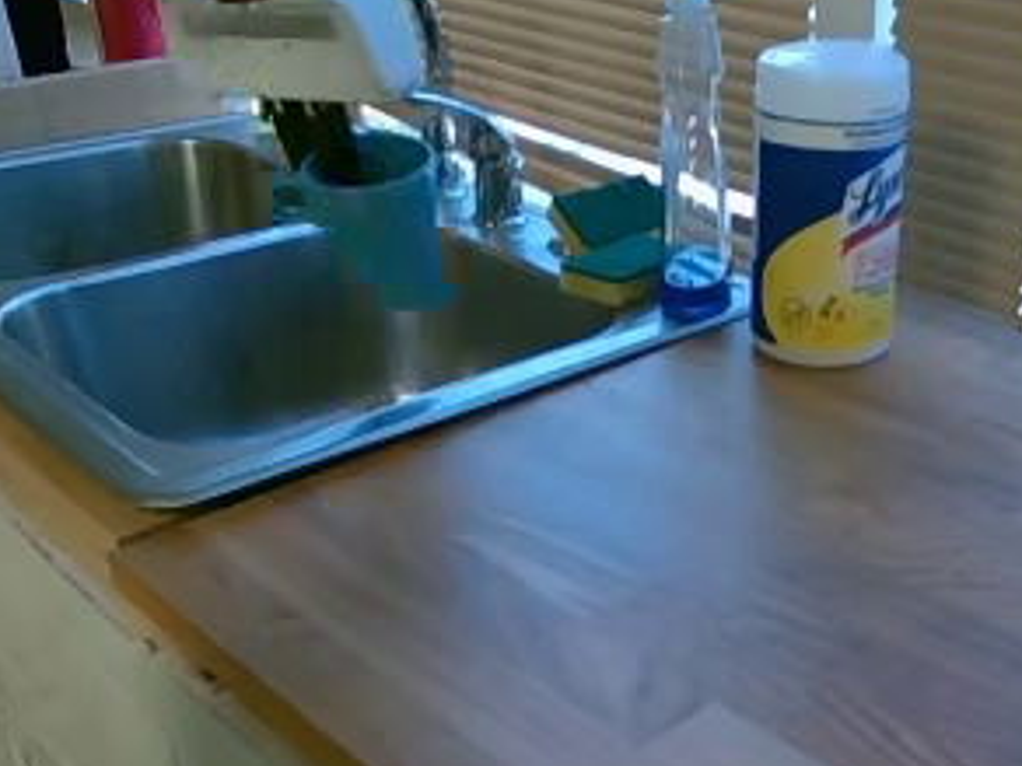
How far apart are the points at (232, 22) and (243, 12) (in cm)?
1.5
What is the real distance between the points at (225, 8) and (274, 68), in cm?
4.7
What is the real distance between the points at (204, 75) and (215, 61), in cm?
1.9
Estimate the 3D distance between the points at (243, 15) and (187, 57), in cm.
7.4
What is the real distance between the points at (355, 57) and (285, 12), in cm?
5.9
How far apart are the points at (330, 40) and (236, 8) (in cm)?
8.3
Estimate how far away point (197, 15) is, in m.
0.880
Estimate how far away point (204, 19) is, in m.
0.878
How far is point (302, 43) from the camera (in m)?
0.836
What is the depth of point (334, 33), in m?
0.816
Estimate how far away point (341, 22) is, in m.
0.807
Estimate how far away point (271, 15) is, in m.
0.841
